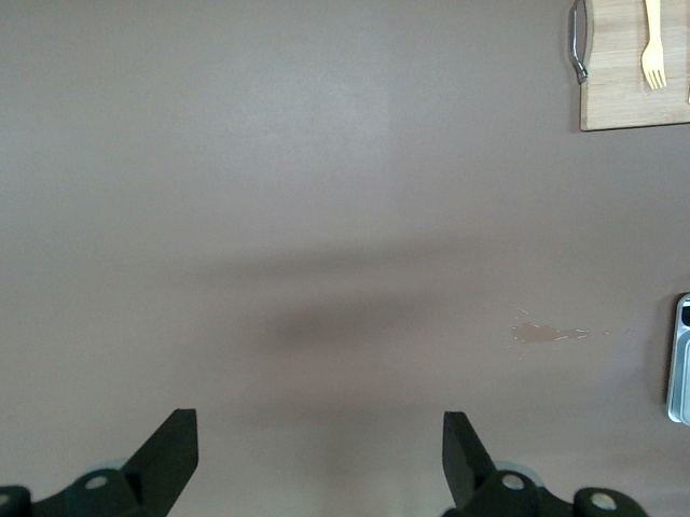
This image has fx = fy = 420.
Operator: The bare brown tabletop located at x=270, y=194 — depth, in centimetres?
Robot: 54.8
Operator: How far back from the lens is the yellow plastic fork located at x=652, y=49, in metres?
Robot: 0.519
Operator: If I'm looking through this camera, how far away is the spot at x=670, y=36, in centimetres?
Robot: 51.8
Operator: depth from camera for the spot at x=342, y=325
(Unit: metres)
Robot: 0.591
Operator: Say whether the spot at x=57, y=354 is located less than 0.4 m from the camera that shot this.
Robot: No
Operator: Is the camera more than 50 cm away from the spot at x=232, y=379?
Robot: Yes
